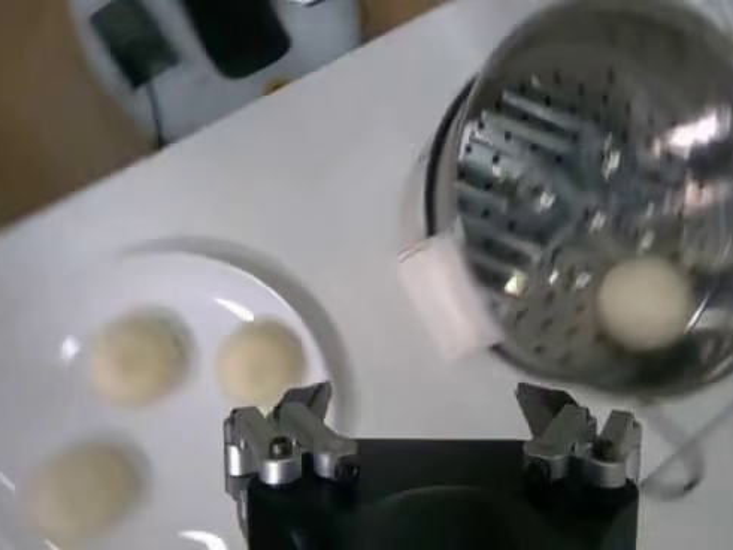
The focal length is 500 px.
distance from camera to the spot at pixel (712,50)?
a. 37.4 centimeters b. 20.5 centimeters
a
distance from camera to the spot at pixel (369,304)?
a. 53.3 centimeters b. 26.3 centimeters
a
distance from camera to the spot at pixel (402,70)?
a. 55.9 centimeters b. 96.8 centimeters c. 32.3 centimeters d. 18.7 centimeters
a
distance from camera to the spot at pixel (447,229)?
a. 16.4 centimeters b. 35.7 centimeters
b
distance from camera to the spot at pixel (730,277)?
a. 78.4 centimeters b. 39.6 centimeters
b
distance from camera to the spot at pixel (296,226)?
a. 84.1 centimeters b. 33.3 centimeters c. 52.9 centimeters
c
